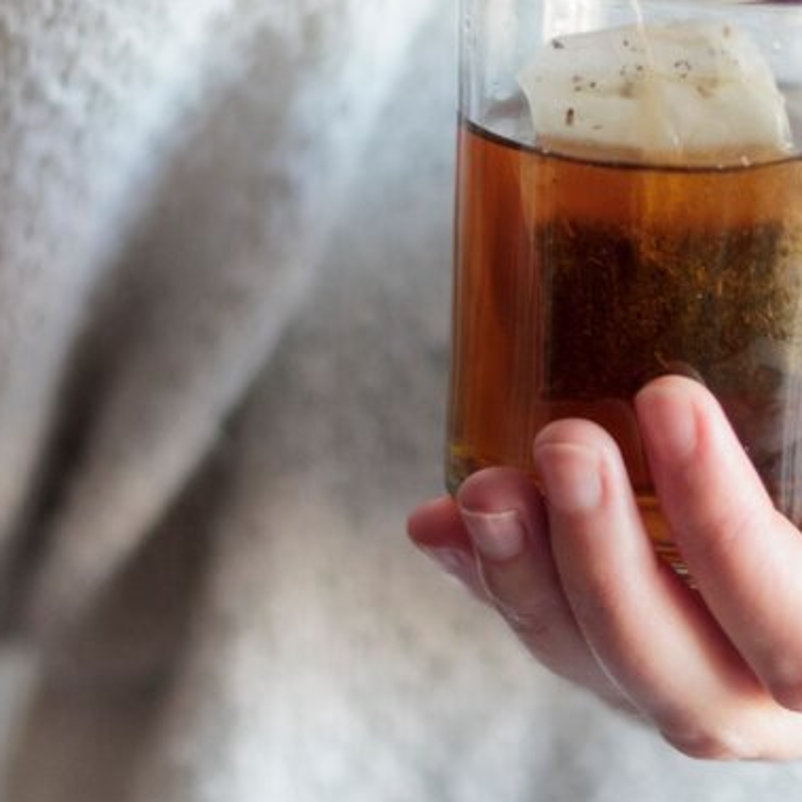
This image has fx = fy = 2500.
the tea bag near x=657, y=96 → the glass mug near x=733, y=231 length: 25 mm.
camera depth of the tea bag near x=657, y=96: 403 mm.
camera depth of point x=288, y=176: 506 mm.
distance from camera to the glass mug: 406 mm.
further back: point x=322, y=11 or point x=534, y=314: Point x=322, y=11.
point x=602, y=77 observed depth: 404 mm.
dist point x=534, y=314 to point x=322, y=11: 109 mm.
